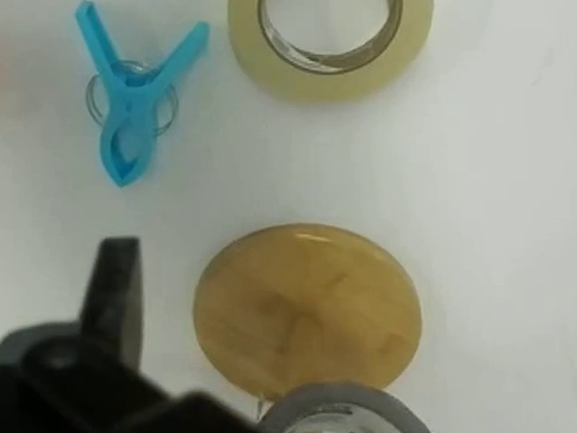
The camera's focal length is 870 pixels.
Input: I need the depth offset of the white roll located at (332, 84) relative to the spot at (79, 379), please. I need it in inches.
Output: Approx. 16.5in.
Input: I need the depth offset of the blue clamp located at (129, 111) relative to the grey roll located at (353, 396), please. I need it in inches.
Output: Approx. 3.3in.
Input: I need the depth offset of the spot at (340, 190) relative to the spot at (74, 381), please. I need it in inches.
Output: Approx. 18.8in.
Input: I need the depth offset of the spot at (428, 247) relative to the spot at (266, 81), please. I need it in inches.
Output: Approx. 3.2in.
Input: camera to the spot at (370, 328) distance pls
I need it in inches.
Output: Approx. 24.6in.
